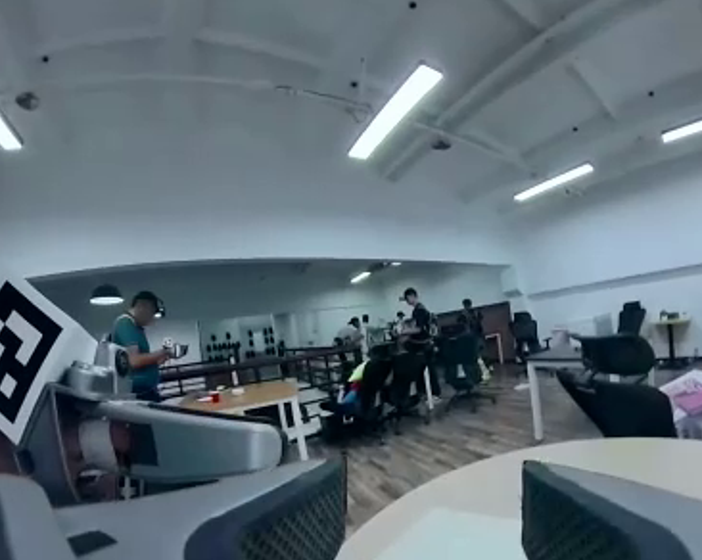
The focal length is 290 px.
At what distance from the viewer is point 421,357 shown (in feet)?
9.559

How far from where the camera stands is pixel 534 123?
309.0 cm

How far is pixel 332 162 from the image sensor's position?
415.2 centimetres

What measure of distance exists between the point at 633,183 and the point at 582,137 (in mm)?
1386

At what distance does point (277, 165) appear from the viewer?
3838 millimetres

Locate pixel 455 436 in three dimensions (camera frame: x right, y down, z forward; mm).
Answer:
(989, 1562, 2485)

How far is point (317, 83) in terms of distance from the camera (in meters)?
2.904

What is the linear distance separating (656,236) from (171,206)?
6.610m

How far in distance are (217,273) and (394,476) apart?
5.265m

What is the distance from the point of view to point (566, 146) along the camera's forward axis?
3189 millimetres

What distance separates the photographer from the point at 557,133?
10.360 feet

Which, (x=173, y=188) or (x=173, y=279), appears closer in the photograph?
(x=173, y=188)

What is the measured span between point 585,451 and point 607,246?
486.3 centimetres

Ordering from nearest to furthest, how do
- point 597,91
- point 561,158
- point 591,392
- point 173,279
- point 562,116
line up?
point 591,392
point 597,91
point 562,116
point 561,158
point 173,279

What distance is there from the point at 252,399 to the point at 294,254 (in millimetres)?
1936

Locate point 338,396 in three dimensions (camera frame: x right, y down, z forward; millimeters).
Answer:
(-168, 1228, 2989)

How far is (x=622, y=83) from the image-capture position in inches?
80.51

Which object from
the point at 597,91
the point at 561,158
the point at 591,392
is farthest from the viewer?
the point at 561,158

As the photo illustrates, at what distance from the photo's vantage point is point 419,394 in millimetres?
3072

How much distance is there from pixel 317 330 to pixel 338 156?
335.5 centimetres

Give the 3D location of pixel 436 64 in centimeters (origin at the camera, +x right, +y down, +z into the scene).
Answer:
(72.3, -220.1, 254.3)

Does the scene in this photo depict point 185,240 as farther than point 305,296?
No

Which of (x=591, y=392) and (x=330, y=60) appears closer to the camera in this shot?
(x=591, y=392)
